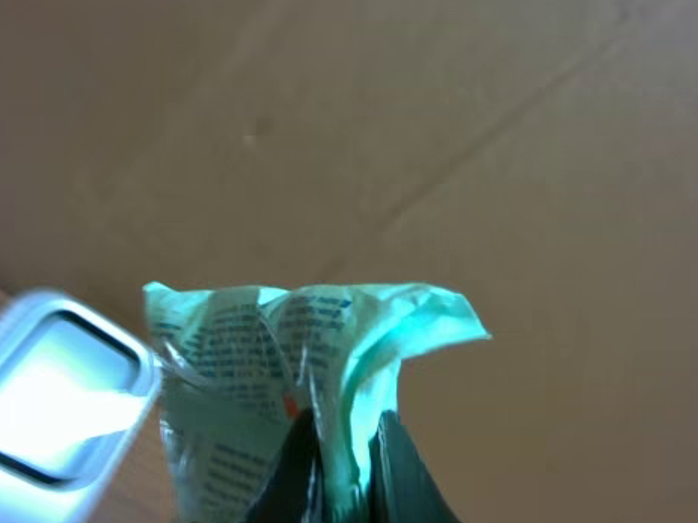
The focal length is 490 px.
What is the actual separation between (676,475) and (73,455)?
45.1cm

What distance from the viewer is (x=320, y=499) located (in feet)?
0.246

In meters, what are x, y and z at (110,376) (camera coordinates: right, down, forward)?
(-0.142, 0.068, 0.290)

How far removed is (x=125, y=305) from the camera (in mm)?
393

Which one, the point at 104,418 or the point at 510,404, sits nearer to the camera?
the point at 104,418

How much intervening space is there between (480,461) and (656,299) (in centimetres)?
20.1

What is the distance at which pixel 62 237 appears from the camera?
1.219 ft

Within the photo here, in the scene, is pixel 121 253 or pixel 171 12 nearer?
pixel 171 12

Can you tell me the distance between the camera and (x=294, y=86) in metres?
0.297

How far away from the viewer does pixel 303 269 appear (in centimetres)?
36.0

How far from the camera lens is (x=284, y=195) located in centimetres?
33.4

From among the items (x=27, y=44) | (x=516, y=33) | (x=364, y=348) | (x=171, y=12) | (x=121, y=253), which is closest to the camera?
(x=364, y=348)

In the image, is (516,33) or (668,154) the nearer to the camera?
(516,33)

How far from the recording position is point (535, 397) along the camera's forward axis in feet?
1.273

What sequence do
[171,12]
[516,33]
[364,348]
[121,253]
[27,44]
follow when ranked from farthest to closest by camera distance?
[121,253], [27,44], [171,12], [516,33], [364,348]

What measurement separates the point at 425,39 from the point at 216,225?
0.615 ft

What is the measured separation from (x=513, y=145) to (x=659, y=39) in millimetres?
92

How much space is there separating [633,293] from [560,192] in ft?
0.311

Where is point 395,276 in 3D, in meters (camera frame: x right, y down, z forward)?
(0.034, 0.011, 0.353)

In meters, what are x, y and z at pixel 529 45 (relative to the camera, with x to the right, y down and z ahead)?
(0.101, -0.120, 0.271)

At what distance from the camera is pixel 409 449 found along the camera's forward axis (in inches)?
3.00

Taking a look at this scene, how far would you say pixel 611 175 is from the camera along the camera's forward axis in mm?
299

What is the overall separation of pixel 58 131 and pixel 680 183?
0.408 metres
